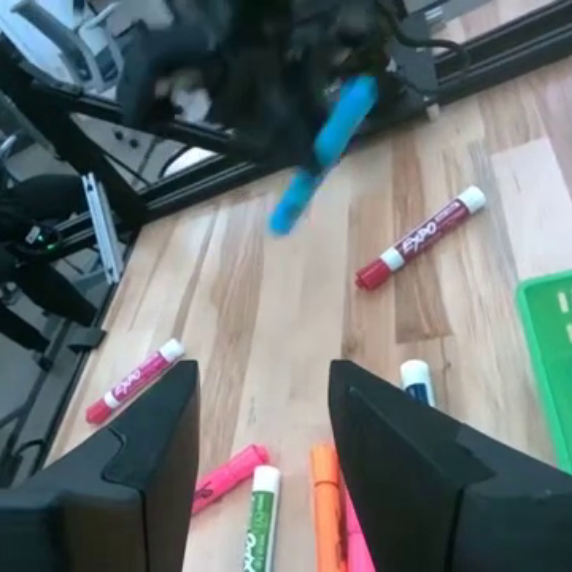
Input: If image x increased to the left instead, would the x of the orange marker located at (324,475) minus the x of the pink marker located at (221,479) be negative or positive? Return JSON.
Output: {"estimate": "negative"}
Input: Approaching the pink marker located at (221,479) to sweep it over to the orange marker located at (324,475): come at it from the right or left, in camera terms? Return JSON.
Output: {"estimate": "left"}
